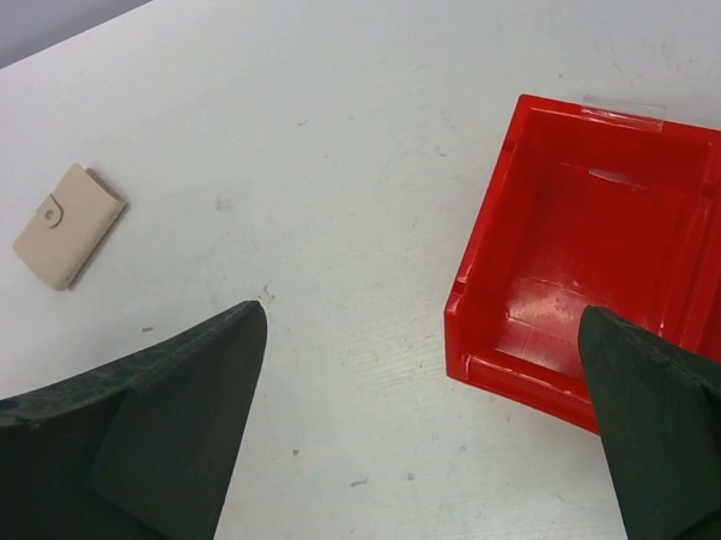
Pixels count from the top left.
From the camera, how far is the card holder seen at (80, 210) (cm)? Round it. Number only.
49

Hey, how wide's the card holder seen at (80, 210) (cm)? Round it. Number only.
11

